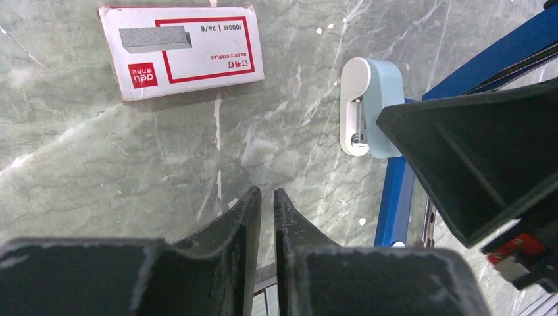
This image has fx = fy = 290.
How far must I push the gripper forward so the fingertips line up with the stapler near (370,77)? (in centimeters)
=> 7.0 cm
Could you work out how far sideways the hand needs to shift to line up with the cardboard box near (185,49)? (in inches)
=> left: 1.4 in
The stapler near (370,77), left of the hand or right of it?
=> right
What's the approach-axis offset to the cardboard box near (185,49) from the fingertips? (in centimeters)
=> 3.8 cm
